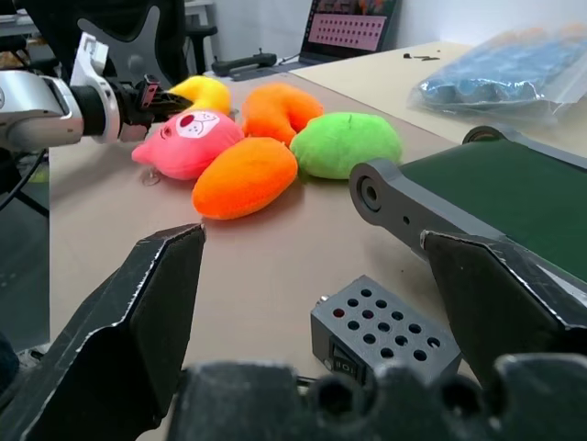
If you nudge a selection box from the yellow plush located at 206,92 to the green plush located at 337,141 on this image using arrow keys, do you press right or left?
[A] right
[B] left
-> A
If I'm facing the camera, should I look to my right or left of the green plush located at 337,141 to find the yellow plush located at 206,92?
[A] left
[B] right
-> B
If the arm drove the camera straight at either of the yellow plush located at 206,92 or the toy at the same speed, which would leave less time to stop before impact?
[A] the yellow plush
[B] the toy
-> B
